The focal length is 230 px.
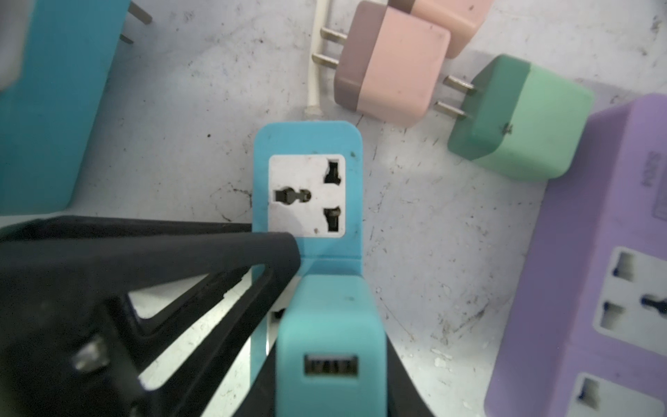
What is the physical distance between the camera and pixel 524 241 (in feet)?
0.41

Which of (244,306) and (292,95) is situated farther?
(292,95)

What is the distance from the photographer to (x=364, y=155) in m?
0.13

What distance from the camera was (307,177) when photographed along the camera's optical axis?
102 millimetres

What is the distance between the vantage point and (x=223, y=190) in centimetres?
13.6

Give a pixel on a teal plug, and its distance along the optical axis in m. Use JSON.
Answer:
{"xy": [330, 335], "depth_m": 0.053}

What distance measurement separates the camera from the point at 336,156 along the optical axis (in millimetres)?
102

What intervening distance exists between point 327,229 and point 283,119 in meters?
0.07

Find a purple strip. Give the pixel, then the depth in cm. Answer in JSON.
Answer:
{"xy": [595, 253], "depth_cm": 9.4}

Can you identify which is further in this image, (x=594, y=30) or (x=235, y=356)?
(x=594, y=30)

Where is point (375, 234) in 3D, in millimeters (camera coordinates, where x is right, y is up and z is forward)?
(26, -17, 130)

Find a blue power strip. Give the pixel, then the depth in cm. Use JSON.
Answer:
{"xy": [306, 195], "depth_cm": 10.5}

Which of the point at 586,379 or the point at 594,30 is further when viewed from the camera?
the point at 594,30

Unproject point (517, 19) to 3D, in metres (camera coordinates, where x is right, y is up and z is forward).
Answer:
(0.105, 0.095, 0.130)

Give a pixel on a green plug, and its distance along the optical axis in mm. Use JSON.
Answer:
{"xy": [519, 119], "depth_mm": 102}

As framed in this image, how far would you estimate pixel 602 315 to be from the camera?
93 mm

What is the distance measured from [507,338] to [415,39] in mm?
146

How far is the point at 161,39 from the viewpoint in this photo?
142 mm

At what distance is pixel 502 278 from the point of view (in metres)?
0.12

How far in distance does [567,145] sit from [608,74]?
6.8cm

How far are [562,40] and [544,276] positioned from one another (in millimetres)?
120
